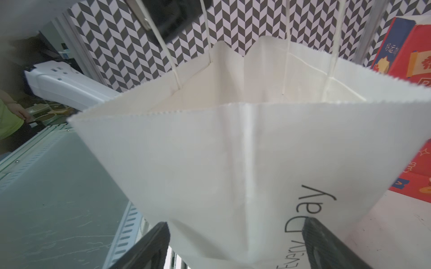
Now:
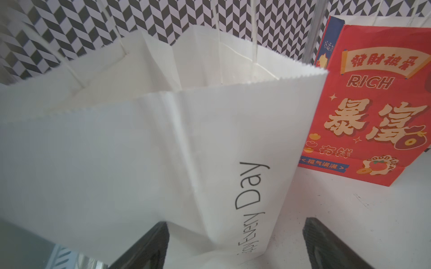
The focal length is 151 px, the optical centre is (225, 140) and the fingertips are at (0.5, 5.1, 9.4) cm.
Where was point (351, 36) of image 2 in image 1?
[423, 36]
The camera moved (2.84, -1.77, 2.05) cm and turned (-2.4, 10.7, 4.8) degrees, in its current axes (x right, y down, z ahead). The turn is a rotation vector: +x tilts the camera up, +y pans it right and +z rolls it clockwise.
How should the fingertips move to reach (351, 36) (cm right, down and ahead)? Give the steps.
Match in image 1: (423, 36)
Lens distortion: small
Corrected for the turn = (423, 36) rotated by (2.4, -10.7, -4.8) degrees = (357, 34)
Parallax in x = 357 - 351 = 6 px, too small to triangulate
Depth by eye ~ 20.3 cm
Right of the camera ~ 16.7 cm
Down from the camera ~ -13.2 cm
From the fingertips = (right, down, depth) - fingertips = (16.7, -13.2, 20.3) - (0.5, 5.1, 9.4) = (16.2, -18.3, 10.9) cm
If I closed now, would that point be between the fingertips? no
